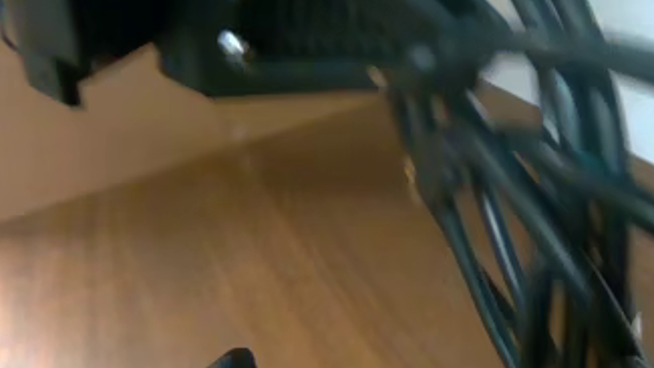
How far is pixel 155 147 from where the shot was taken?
1.022 m

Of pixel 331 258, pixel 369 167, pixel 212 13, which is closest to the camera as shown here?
pixel 212 13

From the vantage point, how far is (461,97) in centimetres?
14.7

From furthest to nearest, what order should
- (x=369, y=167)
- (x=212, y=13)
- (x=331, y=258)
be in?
(x=369, y=167), (x=331, y=258), (x=212, y=13)

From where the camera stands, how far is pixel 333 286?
70.3cm

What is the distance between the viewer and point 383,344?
611 mm

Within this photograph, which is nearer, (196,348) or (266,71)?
(266,71)

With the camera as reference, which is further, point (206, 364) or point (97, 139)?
point (97, 139)

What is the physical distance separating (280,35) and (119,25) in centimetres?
3.8

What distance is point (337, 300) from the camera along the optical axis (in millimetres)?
681

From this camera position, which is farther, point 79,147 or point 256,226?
point 79,147

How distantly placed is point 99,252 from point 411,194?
1.285 ft

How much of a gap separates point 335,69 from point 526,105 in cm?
88.1

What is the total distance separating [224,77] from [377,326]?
1.600 ft

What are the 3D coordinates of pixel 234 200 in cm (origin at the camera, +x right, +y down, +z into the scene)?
(-11.9, 2.1, 91.3)

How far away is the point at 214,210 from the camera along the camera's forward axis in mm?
897

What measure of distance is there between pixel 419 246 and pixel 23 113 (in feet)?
1.875

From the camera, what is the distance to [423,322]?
62.1 centimetres

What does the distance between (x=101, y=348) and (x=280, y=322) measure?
0.180 meters

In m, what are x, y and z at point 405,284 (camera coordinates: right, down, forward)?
(0.083, 0.104, 0.675)

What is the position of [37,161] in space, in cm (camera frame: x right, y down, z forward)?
(-39.2, -3.2, 97.7)

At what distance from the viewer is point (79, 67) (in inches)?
6.38

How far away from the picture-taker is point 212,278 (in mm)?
764
